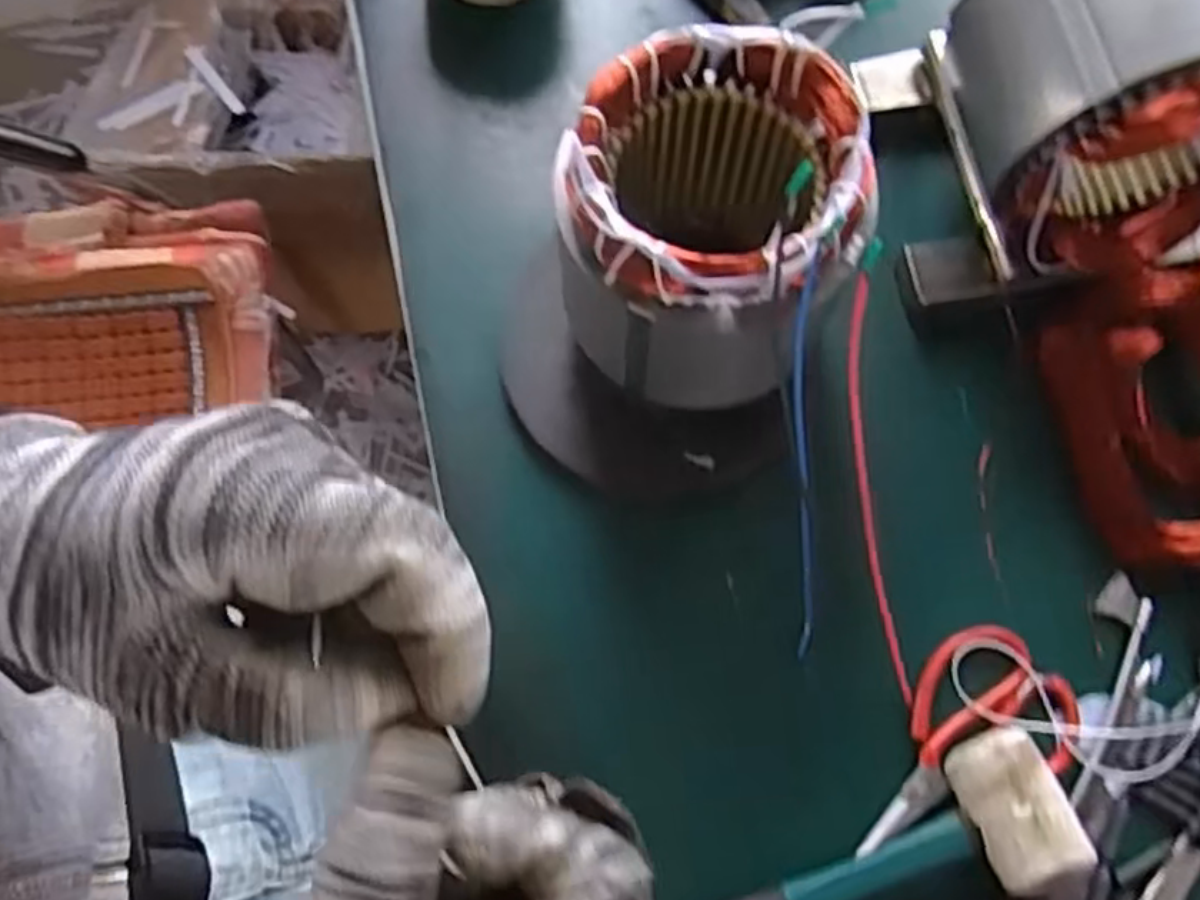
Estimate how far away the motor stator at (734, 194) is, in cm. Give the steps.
Endpoints: (714, 23), (714, 413)
Real size ≈ 20.8 cm
Apparent size = 413 − 23 = 390 px
Focal length ≈ 940 px
Depth = focal length × real size / apparent size = 940 × 20.8 / 390 = 50.1 cm
